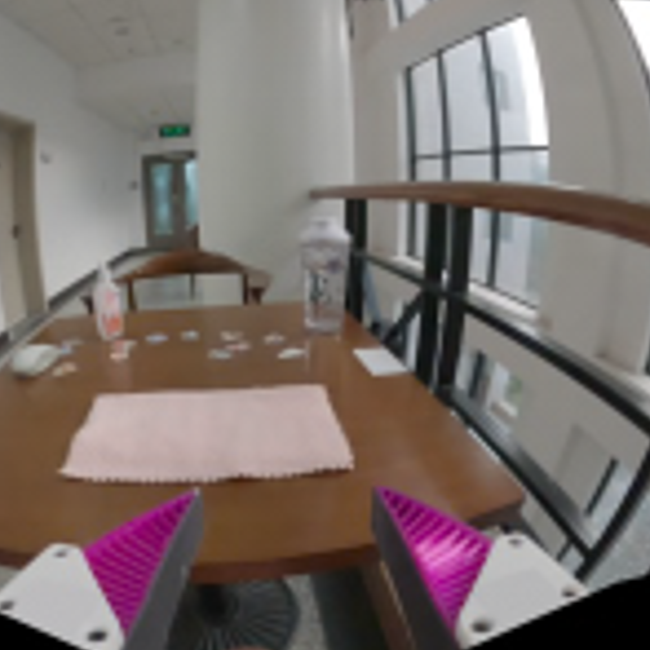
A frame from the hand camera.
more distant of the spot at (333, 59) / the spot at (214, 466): the spot at (333, 59)
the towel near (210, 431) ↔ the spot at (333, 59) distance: 2.05 m
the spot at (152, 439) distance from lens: 0.39 m
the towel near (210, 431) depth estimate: 0.41 m
